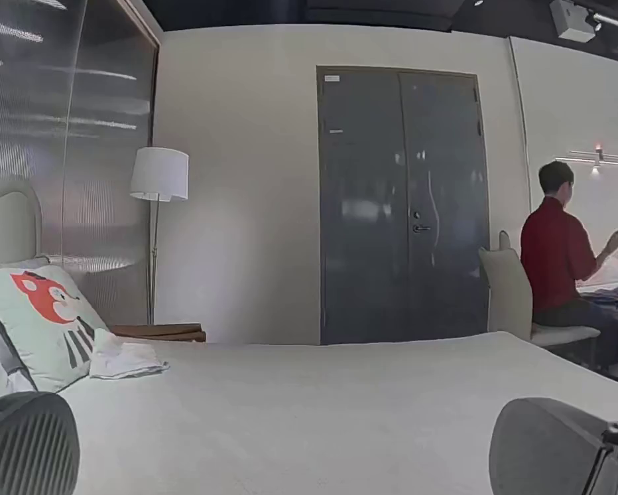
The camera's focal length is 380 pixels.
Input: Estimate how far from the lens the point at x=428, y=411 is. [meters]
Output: about 0.77 metres
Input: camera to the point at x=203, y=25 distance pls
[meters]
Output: about 2.82 metres
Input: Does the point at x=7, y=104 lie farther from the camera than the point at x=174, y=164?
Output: no
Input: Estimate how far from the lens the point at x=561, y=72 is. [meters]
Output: about 2.93 metres
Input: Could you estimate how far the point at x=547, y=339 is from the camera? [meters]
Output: about 1.47 metres
